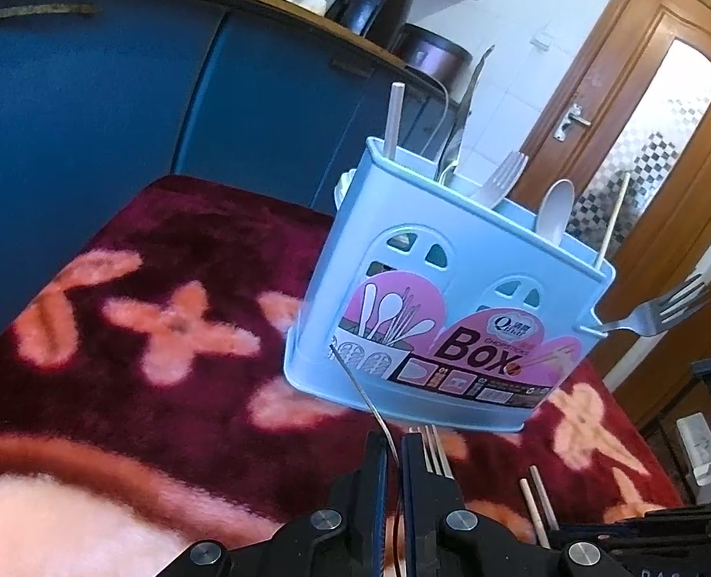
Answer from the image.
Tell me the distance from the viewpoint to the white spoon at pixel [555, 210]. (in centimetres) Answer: 22.3
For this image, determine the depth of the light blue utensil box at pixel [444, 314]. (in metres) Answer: 0.193
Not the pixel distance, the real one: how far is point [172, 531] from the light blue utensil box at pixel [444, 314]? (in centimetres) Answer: 16.1
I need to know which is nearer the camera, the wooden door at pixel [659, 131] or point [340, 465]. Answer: point [340, 465]
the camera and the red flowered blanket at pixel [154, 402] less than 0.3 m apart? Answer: yes
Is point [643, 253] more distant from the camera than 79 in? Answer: no
